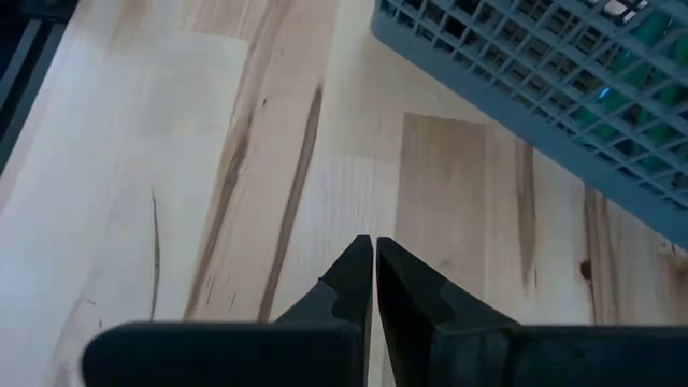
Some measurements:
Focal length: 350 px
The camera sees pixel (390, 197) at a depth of 17.0 cm.
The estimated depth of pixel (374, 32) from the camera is 19.4 cm.
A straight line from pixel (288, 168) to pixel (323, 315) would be 11.8 cm long.
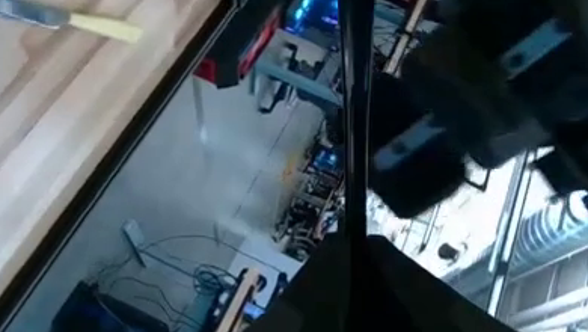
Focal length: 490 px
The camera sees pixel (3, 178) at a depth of 44.7 cm.
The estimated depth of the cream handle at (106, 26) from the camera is 48.4 cm.
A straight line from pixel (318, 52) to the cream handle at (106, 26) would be 337.6 cm long.
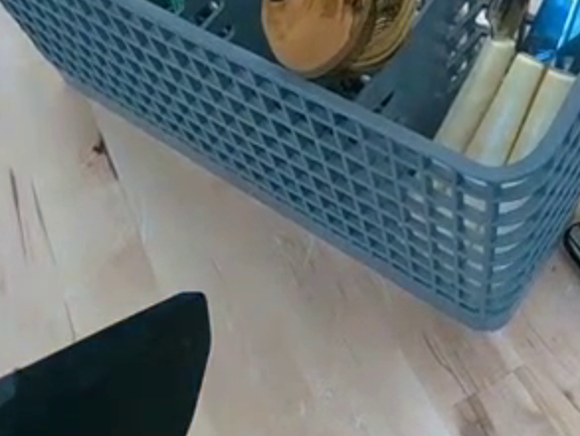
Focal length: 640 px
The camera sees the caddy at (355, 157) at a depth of 21.2 cm.
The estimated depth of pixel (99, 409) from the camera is 7.7 cm.
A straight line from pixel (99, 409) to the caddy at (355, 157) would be 14.7 cm long.
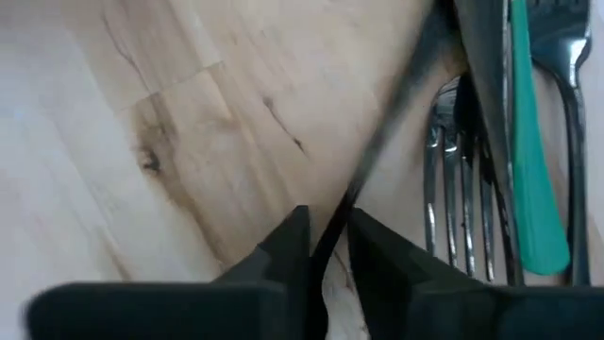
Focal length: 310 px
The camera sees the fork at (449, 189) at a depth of 10.5 cm.
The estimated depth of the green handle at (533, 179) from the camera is 9.7 cm.
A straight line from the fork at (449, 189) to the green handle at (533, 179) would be 2.5 cm long.
